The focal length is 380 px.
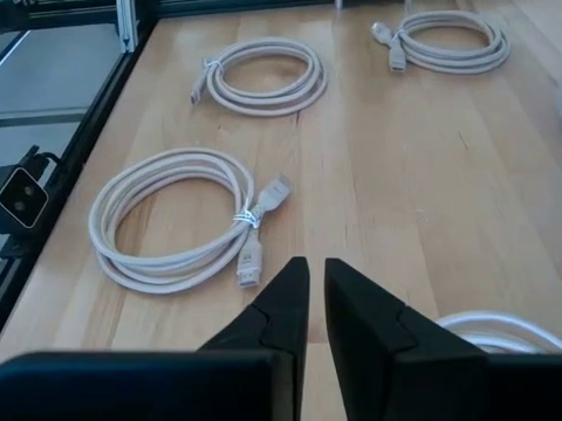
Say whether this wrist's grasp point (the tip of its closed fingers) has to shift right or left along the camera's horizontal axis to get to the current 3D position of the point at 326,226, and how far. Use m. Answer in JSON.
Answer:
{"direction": "right", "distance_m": 0.027}

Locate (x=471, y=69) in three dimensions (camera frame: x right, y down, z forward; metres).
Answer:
(0.221, -0.164, 0.437)

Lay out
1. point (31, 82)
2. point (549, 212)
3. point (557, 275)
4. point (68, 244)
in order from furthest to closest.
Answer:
point (31, 82), point (68, 244), point (549, 212), point (557, 275)

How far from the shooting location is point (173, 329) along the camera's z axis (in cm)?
27.7

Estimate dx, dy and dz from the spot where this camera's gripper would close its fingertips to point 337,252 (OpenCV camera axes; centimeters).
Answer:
(3.4, 1.5, 19.6)

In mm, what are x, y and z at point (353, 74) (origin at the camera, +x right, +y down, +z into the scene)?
(88, -167, 463)

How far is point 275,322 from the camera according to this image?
68 mm

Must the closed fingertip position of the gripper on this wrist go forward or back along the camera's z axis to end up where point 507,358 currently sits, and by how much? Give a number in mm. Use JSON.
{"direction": "back", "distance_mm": 72}

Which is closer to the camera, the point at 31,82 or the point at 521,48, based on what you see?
the point at 521,48

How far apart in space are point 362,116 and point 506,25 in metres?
0.276

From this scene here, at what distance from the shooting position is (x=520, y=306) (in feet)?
0.857

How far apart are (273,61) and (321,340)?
37.6cm

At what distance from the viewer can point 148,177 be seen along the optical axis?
1.180 ft

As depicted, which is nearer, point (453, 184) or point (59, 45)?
point (453, 184)

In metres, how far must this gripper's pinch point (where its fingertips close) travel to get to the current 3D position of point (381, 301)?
0.033

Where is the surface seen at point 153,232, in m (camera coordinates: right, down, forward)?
(-0.111, 0.019, 0.335)

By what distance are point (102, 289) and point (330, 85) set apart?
32.7cm

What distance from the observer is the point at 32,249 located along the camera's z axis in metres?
0.335

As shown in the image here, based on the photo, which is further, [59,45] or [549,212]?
[59,45]

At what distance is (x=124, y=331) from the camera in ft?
0.917

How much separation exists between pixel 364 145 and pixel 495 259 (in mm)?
160

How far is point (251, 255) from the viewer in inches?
11.69

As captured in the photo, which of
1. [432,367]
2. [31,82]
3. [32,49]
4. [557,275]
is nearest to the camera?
[432,367]

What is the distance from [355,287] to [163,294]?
24.1 centimetres

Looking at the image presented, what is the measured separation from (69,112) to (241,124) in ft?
6.210

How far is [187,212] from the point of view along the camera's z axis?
346mm

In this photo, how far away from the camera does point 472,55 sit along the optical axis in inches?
17.14
